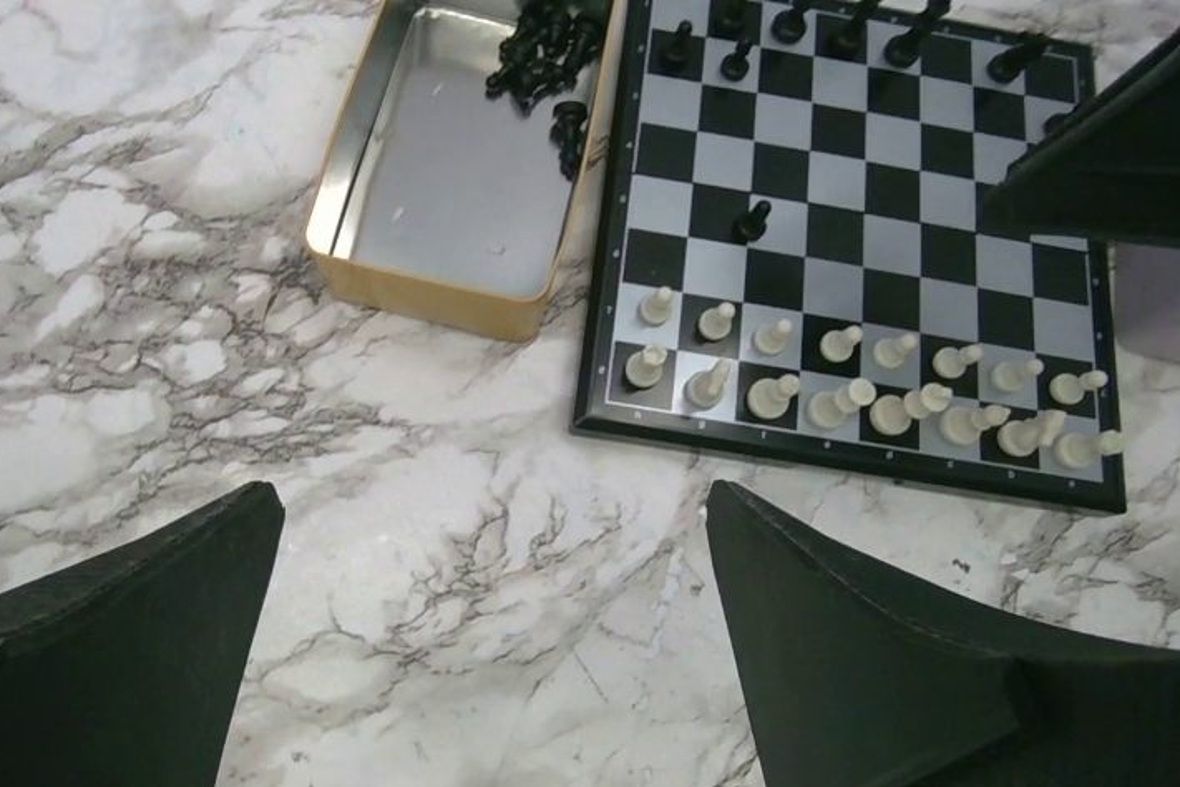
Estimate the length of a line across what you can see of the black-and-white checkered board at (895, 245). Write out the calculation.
Actual span: about 27.8 cm
Edge pixels: (605, 203), (1106, 277)
Span in pixels = sqrt((1106 - 605)^2 + (277 - 203)^2) = 506 px
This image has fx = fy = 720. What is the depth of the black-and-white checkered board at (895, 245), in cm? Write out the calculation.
Distance from the camera = focal length * actual span / span in pixels = 720 * 27.8 / 506 = 39.6 cm
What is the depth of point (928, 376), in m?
0.37
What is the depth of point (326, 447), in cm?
35.2
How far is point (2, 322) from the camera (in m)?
0.36
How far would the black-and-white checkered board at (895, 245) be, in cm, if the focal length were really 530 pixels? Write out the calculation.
Distance from the camera = focal length * actual span / span in pixels = 530 * 27.8 / 506 = 29.1 cm
